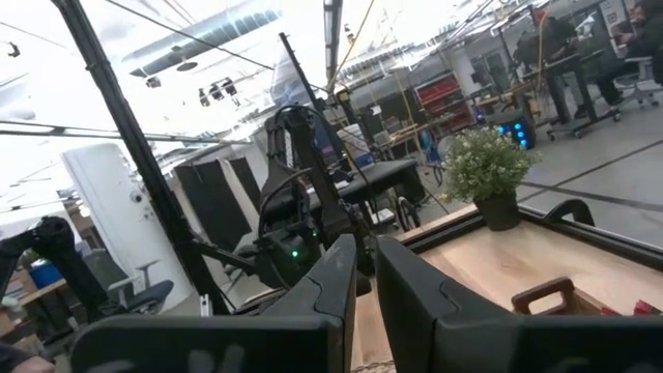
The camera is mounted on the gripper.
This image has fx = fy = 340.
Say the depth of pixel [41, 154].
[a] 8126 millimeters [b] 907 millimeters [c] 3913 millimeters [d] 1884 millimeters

[c] 3913 millimeters

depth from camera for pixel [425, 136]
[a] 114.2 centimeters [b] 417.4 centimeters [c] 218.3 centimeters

[b] 417.4 centimeters

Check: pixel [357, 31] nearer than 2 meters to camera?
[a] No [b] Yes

[a] No

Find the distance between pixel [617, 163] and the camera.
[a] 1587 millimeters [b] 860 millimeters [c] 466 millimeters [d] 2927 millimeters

[d] 2927 millimeters

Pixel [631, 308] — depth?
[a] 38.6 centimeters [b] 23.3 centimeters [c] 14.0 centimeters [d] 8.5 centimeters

[a] 38.6 centimeters

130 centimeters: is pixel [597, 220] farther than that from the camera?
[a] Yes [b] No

[a] Yes

